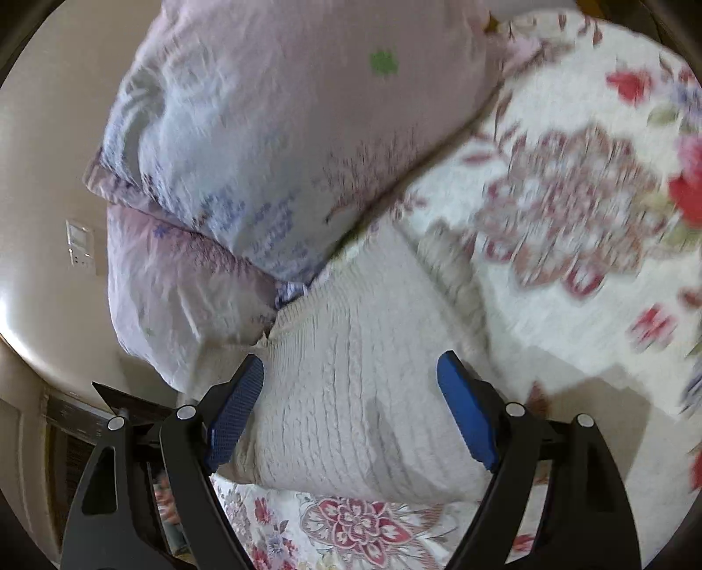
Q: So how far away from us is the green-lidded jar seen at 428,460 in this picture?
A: This photo doesn't show any green-lidded jar.
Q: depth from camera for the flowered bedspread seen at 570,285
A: The camera depth at the flowered bedspread seen at 570,285 is 4.2 inches.
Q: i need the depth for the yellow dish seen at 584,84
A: I can't answer that: there isn't a yellow dish in the photo.
